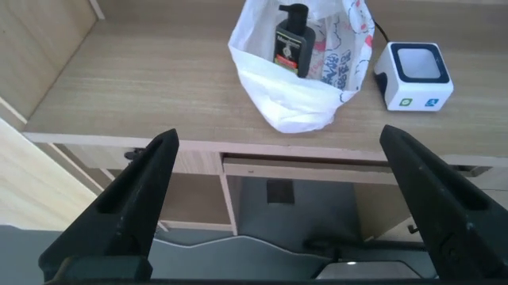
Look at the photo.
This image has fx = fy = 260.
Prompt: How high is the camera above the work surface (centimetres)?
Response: 34.5 cm

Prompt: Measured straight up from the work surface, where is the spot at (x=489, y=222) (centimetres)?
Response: 27.4 cm

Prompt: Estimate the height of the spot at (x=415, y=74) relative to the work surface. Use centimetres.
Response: 5.8 cm

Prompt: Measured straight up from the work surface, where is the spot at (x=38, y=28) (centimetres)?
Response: 7.4 cm

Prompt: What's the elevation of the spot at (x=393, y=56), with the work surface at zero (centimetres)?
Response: 6.6 cm

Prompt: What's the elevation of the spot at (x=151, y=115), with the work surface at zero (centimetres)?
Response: 0.0 cm

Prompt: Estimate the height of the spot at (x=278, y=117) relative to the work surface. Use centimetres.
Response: 3.4 cm

